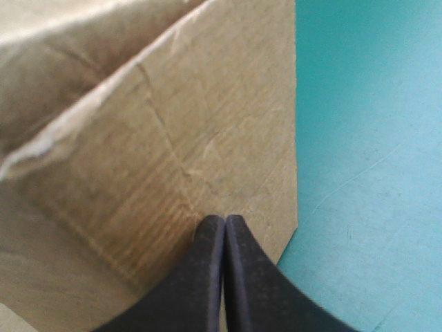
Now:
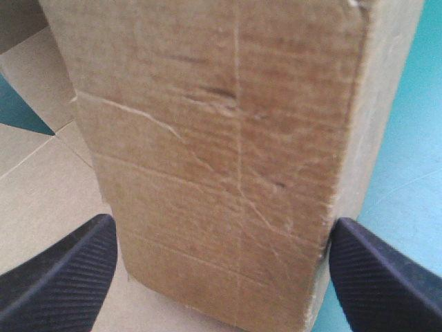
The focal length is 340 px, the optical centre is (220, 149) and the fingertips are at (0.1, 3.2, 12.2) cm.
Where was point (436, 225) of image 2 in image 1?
[368, 229]
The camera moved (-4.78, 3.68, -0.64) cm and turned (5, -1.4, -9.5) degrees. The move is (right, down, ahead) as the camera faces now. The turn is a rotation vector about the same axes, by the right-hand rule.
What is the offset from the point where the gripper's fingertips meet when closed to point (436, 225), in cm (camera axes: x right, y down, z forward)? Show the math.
Match in image 1: (368, 229)
Lens distortion: small
With the camera's turn undone = (368, 229) rotated by (-5, 1.4, 9.5) degrees = (364, 287)
Shift in x = 364 − 436 = -72 px
Pixels from centre = 364 − 220 = 144 px
Depth = (focal length × move right − pixels from centre × move ahead) ÷ shift = (340 × (-4.78) − 144 × (-0.64)) ÷ (-72) = (-1625.2 − (-92.16)) ÷ (-72) = -1533.04 ÷ (-72) = 21.3 cm
Right of the camera ≈ 13.3 cm
Down from the camera ≈ 4.7 cm
From the fingertips = (right, down, depth) − fingertips = (13.3, 4.7, 21.3) − (0.1, 3.2, 12.2) = (13.2, 1.5, 9.1) cm
Between the fingers? no
